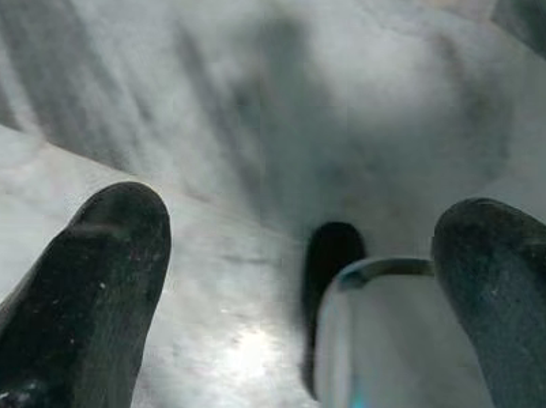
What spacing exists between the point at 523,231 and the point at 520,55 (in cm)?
65.3

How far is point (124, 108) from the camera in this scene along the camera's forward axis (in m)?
0.66

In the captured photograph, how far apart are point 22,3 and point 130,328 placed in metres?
0.69

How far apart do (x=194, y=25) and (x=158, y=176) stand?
18.5 centimetres

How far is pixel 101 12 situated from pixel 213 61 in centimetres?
14.8

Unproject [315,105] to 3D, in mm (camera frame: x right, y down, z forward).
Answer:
(50, -117, 652)

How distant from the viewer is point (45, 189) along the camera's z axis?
0.65 m

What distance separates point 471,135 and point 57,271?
2.114 ft

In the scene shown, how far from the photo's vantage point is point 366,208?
0.65 meters

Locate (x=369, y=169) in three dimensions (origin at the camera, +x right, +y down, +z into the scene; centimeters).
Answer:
(11.3, -4.2, 65.3)

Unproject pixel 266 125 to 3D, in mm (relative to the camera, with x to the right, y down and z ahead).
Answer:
(-8, -93, 653)

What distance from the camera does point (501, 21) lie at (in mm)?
653

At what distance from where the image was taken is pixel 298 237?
654 mm

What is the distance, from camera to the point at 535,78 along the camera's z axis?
653mm

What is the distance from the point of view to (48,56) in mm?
653

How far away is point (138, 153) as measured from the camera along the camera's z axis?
0.66 meters

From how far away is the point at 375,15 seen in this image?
65.1 cm

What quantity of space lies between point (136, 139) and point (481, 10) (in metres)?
0.44
